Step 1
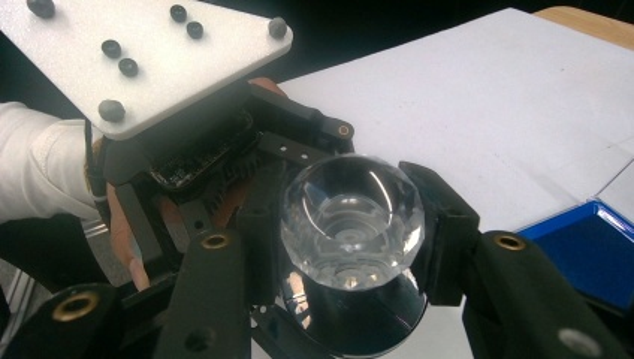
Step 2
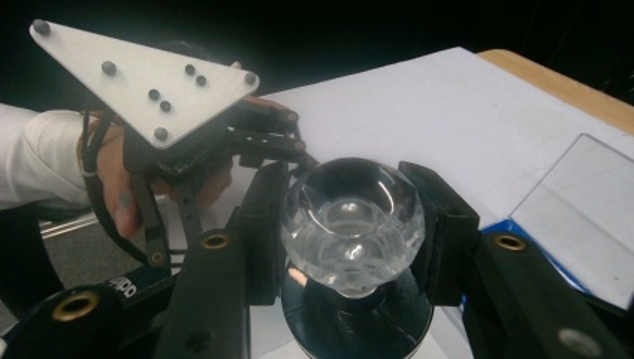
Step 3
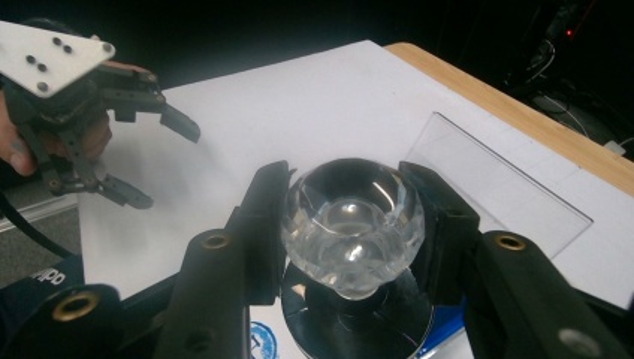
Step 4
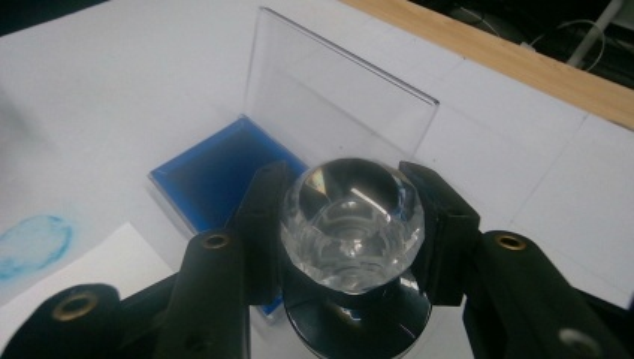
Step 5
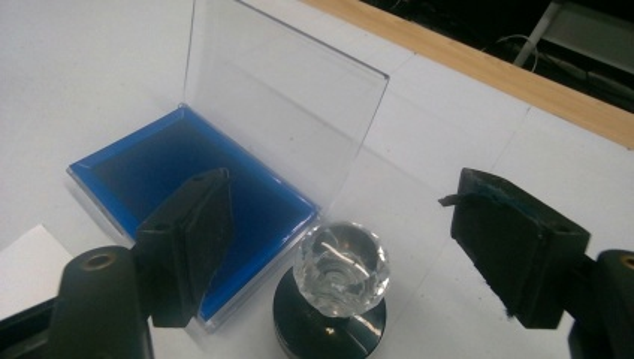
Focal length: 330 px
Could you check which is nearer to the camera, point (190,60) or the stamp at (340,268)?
the stamp at (340,268)
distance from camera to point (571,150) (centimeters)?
approx. 26.2 centimetres
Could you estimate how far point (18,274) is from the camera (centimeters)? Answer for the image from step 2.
approx. 39.9 centimetres
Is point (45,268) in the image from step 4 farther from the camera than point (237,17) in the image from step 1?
yes
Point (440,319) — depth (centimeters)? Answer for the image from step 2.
approx. 22.9 centimetres
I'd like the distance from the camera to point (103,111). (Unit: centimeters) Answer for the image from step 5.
approx. 25.1 centimetres
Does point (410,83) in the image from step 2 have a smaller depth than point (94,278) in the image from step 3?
no
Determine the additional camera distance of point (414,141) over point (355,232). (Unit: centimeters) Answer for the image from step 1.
approx. 23.9 centimetres
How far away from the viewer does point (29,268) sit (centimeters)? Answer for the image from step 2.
approx. 40.8 centimetres
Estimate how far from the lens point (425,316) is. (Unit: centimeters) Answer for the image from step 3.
approx. 8.8 centimetres
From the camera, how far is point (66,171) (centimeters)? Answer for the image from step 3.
approx. 25.1 centimetres
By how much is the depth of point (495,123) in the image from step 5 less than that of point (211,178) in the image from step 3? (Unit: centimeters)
6.9 centimetres
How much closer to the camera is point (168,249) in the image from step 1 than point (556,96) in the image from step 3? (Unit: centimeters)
162.4 centimetres
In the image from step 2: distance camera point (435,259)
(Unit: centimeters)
approx. 7.9 centimetres
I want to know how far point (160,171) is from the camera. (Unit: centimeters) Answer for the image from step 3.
approx. 35.1 centimetres
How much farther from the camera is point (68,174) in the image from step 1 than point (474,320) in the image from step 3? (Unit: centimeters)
17.2 centimetres
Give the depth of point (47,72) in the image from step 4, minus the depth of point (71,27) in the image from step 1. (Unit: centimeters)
24.0 centimetres
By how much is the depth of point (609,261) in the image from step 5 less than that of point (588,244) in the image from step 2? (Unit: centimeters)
20.5 centimetres
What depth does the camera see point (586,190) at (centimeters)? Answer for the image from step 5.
approx. 23.6 centimetres
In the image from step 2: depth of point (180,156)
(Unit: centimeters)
approx. 18.5 centimetres
